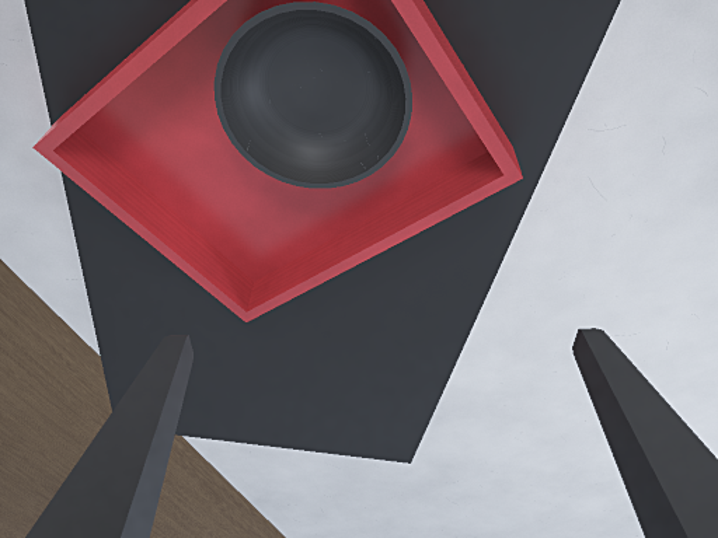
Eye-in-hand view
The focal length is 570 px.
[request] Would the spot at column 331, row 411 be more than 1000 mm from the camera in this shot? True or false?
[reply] false
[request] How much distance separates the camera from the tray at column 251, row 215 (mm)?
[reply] 321
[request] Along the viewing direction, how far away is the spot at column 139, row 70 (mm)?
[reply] 239
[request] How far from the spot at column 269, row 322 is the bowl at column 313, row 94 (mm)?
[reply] 172
